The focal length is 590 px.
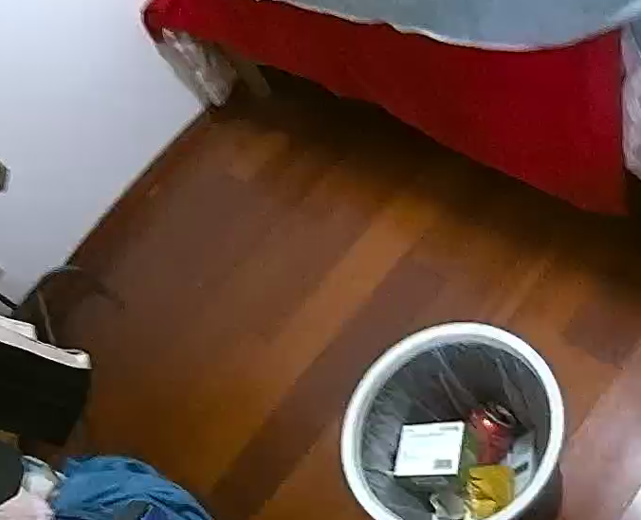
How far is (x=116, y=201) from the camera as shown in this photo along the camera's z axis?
5.990 feet

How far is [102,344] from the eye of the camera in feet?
4.89

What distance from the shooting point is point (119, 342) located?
1.45 m

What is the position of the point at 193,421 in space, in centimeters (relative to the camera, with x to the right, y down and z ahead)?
(-26.8, 32.5, 116.1)

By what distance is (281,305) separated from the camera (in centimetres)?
123.3

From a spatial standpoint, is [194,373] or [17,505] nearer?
[17,505]

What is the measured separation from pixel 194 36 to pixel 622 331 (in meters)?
1.42

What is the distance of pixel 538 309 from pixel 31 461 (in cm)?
89.9

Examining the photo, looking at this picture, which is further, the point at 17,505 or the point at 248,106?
the point at 248,106

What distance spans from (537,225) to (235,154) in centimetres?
96.2

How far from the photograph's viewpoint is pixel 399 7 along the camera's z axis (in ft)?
2.81

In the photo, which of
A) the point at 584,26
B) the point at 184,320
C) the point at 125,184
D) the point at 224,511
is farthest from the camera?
the point at 125,184

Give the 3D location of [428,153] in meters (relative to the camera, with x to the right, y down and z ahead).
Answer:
(0.237, -0.243, 1.296)

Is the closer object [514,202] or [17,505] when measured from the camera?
[17,505]

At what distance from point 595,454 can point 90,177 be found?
1596 millimetres

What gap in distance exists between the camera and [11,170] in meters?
1.57

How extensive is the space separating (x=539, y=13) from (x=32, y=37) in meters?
1.40

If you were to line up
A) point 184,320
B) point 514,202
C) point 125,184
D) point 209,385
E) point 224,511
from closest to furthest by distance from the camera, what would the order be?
point 224,511, point 514,202, point 209,385, point 184,320, point 125,184

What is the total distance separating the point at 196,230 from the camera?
1.56 m

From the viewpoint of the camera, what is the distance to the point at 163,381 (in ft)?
4.20

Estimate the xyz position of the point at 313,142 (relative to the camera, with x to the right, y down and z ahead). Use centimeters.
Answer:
(-2.4, -31.2, 154.2)

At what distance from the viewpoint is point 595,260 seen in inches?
36.45

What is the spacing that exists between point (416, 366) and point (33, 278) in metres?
1.47
